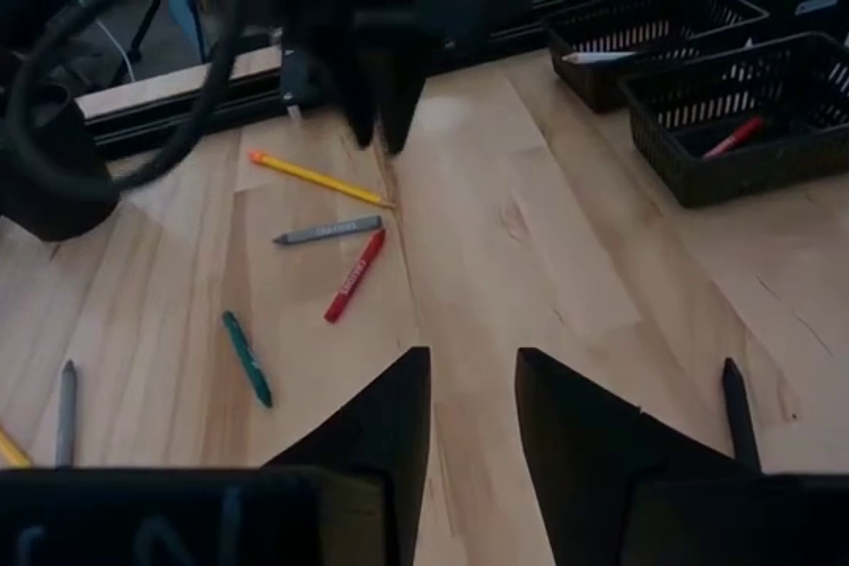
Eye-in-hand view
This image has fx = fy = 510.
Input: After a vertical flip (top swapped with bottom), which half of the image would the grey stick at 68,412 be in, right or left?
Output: left
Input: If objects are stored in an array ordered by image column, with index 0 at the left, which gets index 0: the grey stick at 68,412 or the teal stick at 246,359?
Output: the grey stick
